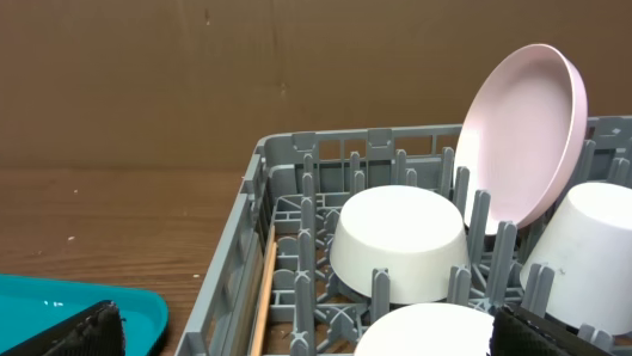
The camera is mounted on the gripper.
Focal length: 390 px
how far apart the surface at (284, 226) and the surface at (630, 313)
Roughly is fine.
32 cm
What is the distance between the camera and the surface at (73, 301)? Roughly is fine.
37 cm
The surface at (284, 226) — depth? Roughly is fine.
46 cm
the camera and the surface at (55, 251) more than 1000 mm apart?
no
